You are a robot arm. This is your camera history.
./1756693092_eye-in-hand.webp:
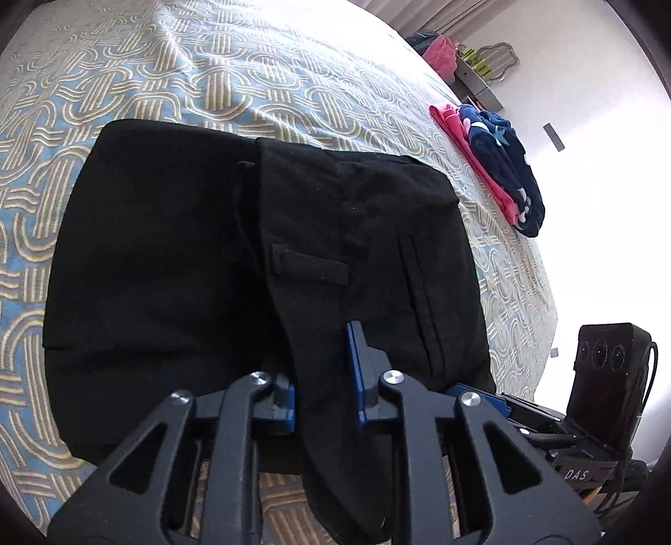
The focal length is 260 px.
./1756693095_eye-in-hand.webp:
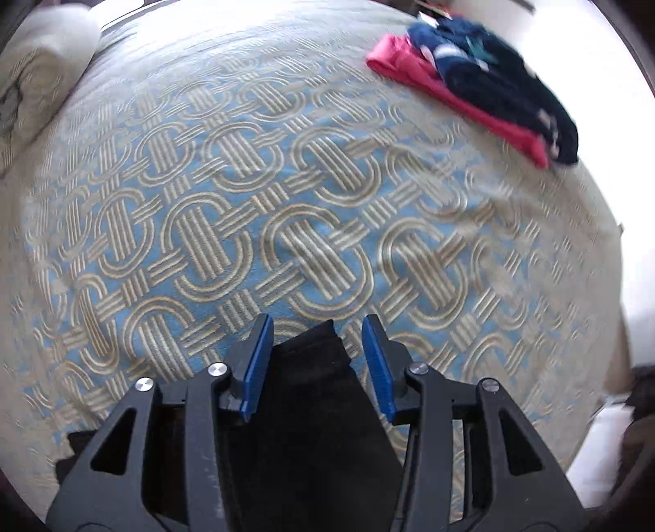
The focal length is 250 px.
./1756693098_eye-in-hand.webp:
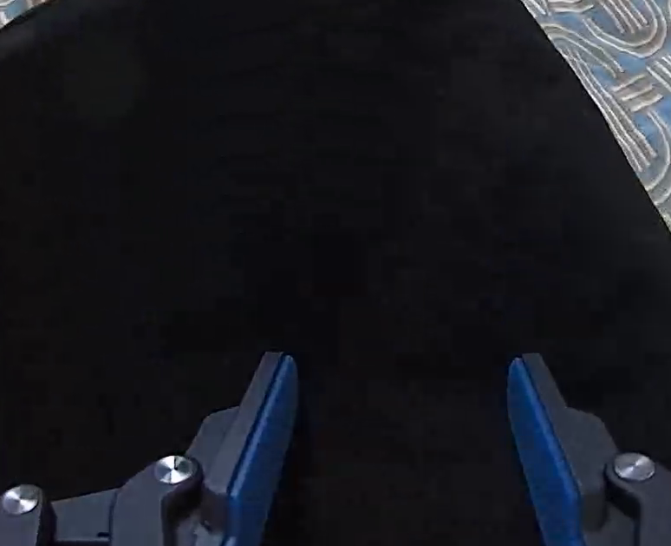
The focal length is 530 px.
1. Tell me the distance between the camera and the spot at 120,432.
4.8 inches
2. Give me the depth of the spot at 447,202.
5.9 inches
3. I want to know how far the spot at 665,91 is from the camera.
7.5 inches
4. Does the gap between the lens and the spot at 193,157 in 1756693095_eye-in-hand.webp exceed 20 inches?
No
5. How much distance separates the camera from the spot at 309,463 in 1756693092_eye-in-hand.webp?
3.6 inches
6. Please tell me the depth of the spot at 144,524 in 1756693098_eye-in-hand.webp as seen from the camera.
2.6 inches
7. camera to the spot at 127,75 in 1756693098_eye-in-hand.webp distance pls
5.9 inches
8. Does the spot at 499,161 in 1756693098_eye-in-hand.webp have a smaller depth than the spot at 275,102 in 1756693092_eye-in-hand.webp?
Yes
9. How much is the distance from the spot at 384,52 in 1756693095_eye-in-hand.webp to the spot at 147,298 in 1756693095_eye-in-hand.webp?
16.5 inches
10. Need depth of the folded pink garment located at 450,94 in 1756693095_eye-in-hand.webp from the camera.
9.6 inches
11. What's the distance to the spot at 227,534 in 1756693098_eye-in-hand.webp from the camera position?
2.8 inches
